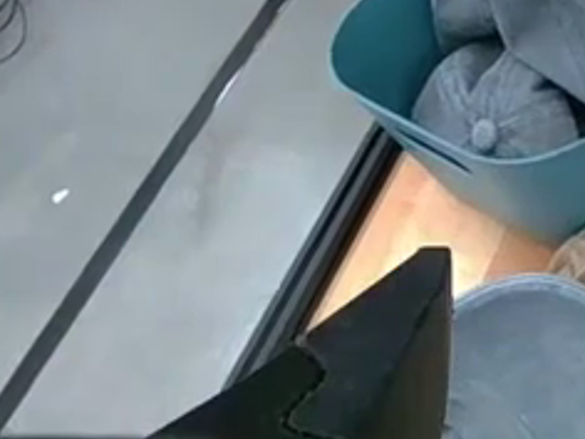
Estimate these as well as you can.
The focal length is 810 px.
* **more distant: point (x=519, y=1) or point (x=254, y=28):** point (x=254, y=28)
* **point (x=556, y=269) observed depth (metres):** 0.43
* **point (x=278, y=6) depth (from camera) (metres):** 2.33
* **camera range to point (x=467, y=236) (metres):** 0.49
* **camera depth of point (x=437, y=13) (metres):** 0.44
